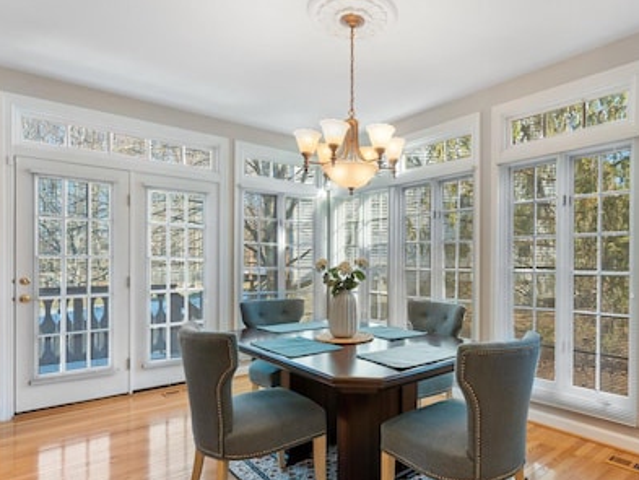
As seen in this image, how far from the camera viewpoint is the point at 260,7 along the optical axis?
2.72m

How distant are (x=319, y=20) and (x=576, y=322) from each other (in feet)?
8.74

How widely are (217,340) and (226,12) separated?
6.42 feet

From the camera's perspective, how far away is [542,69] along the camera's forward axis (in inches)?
124

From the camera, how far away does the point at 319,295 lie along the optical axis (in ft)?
17.3

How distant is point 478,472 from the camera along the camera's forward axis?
162cm

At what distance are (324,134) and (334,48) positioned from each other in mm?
931

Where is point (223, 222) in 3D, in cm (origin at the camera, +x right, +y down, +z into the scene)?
(-93, -17, 476)

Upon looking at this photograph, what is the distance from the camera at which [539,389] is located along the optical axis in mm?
3093

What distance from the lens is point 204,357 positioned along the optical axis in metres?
2.05

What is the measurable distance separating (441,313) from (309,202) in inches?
104

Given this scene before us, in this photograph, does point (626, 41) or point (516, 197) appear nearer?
point (626, 41)

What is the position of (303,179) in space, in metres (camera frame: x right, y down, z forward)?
(-0.14, -0.69, 5.29)

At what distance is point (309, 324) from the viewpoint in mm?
3220

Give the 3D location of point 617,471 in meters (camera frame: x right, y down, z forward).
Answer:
(1.77, 1.38, 2.26)

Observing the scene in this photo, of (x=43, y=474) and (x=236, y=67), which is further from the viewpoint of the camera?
(x=236, y=67)

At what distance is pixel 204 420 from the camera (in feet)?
6.95

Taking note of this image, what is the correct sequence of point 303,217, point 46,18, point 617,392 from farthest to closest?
point 303,217 → point 46,18 → point 617,392

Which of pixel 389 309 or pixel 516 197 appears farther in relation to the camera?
pixel 389 309

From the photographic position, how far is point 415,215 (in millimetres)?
4353

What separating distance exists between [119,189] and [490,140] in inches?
129

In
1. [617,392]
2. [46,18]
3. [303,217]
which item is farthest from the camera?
[303,217]

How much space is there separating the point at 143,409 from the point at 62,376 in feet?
2.38
